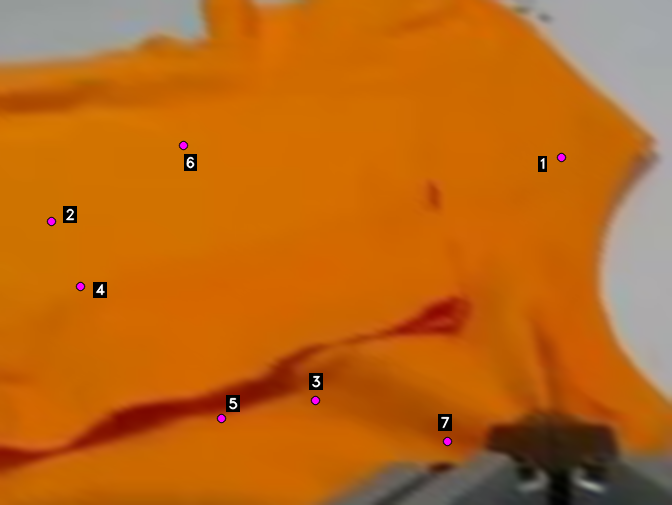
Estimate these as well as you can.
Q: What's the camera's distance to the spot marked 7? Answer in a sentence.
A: I'd estimate 275 mm.
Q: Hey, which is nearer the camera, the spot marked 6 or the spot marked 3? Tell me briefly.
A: Looks like the spot marked 3.
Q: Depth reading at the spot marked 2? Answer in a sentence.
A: The camera is 410 mm from the spot marked 2.
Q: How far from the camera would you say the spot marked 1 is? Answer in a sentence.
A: It's about 353 mm away.
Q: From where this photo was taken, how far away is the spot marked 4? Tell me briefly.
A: Roughly 361 mm from the viewpoint.
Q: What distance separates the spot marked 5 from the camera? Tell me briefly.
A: Roughly 288 mm.
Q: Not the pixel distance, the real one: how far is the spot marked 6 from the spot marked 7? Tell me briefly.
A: approx 215 mm
